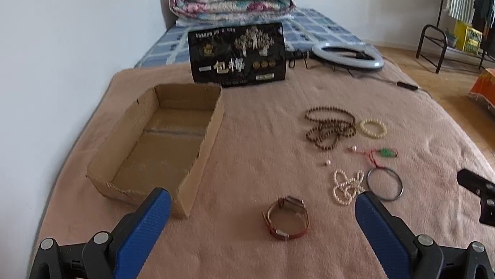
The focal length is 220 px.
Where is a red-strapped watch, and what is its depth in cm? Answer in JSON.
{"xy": [288, 218], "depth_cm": 28.2}
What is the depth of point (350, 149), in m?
0.378
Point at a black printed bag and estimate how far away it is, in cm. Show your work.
Pixel: (238, 54)
Edges: (189, 60), (286, 50)
Span in the image = sqrt((286 - 189)^2 + (60 - 50)^2) = 98 px
True span: about 23.9 cm
Distance from the camera = focal length * true span / span in the image = 220 * 23.9 / 98 = 53.7 cm
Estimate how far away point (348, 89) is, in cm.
54.8
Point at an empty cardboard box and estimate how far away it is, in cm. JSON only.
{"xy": [162, 146], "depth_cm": 38.2}
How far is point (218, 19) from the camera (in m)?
1.142
